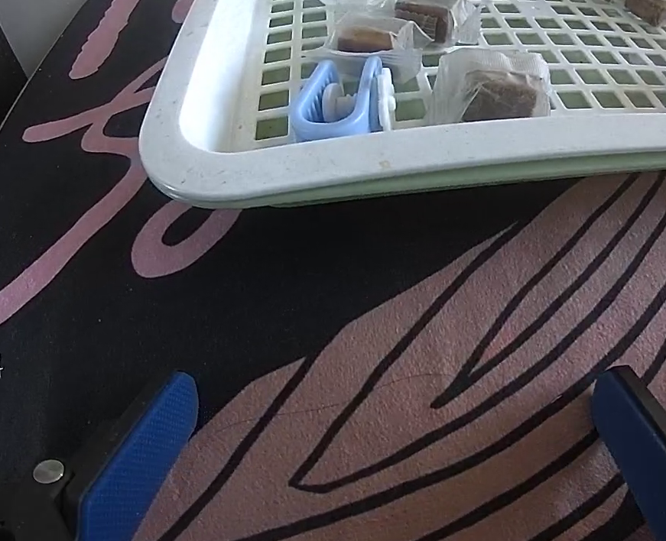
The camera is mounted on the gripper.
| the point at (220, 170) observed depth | 11.2 cm |
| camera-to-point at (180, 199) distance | 11.4 cm |
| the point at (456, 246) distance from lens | 13.5 cm |
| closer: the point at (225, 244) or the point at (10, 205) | the point at (225, 244) |
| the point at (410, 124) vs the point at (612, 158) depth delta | 4.5 cm |
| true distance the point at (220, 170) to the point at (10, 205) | 12.4 cm |
